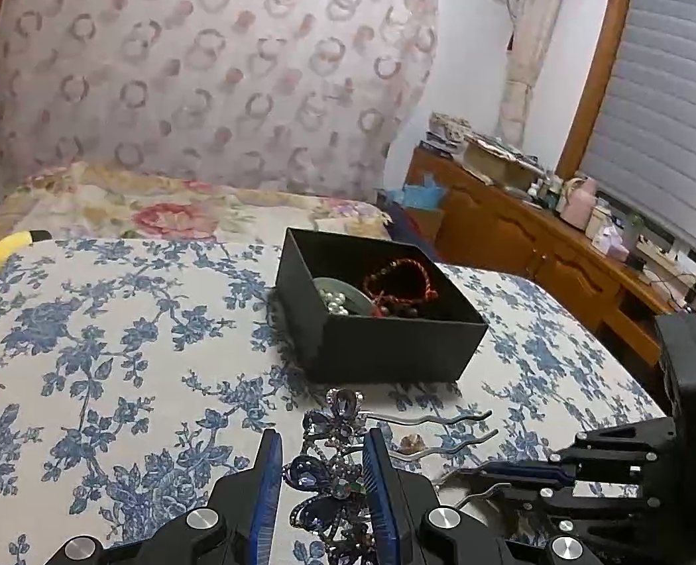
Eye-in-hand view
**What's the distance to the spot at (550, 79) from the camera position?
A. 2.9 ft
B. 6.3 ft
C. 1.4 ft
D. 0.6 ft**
B

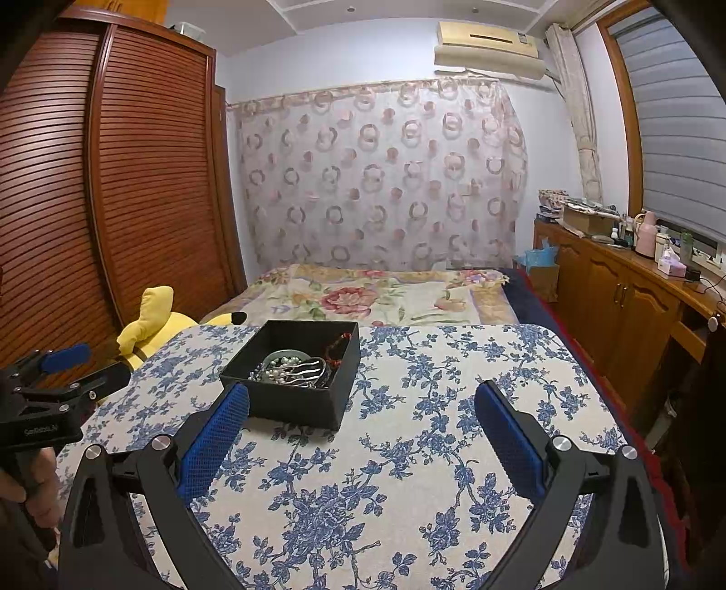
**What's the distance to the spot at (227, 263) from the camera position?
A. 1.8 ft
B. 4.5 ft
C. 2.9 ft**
B

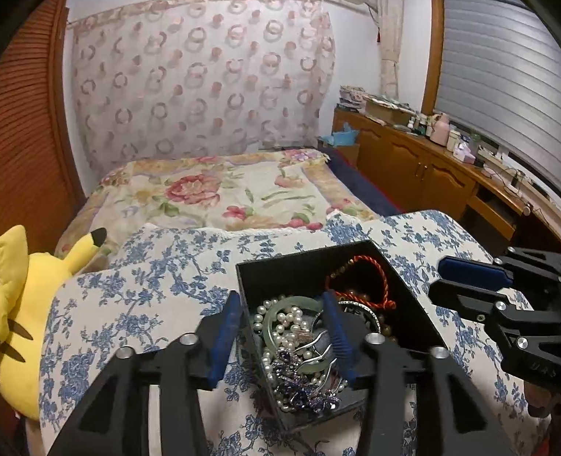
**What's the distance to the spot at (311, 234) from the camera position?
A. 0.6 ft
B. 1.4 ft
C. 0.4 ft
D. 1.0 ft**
D

